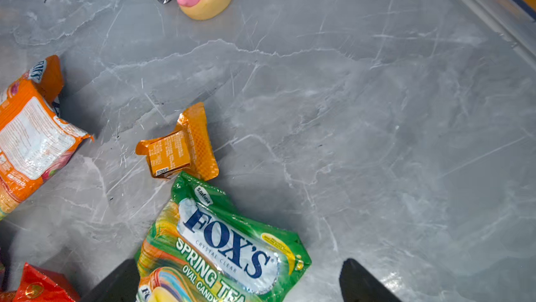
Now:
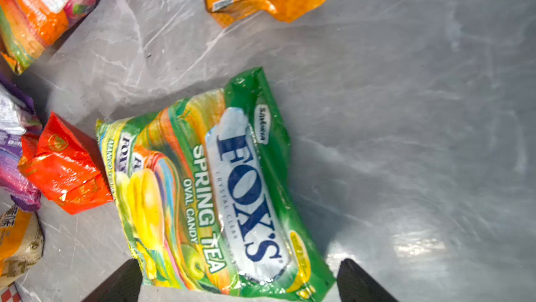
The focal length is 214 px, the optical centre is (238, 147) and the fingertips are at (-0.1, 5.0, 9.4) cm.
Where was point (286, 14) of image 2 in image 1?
[200, 177]
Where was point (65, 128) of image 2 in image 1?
[40, 274]
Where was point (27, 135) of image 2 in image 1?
out of view
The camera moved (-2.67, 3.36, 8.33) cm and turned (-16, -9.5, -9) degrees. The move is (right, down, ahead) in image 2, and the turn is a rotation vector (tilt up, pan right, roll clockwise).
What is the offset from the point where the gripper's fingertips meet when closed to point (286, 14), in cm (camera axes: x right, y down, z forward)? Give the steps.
In image 1: (200, 177)
Lens distortion: small, but non-square pixels can throw off triangulation
Depth ≈ 11.6 cm
Right of the camera ≈ 2.6 cm
Down from the camera ≈ -6.8 cm
From the fingertips = (right, down, depth) − fingertips = (2.6, -6.8, 11.6) − (-0.1, 5.0, 9.4) = (2.7, -11.8, 2.2) cm
If I closed now, would that point be between the fingertips? no
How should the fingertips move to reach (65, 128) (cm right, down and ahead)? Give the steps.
In image 1: (40, 274)
Lens distortion: small, but non-square pixels can throw off triangulation
Depth ≈ 16.7 cm
Right of the camera = (x − centre x) × depth / focal length = (65 − 238) × 16.7 / 214 = -13.5 cm
Down from the camera = (y − centre y) × depth / focal length = (128 − 147) × 16.7 / 214 = -1.5 cm
From the fingertips = (right, down, depth) − fingertips = (-13.5, -1.5, 16.7) − (-0.1, 5.0, 9.4) = (-13.4, -6.5, 7.3) cm
If I closed now, would that point be between the fingertips? no
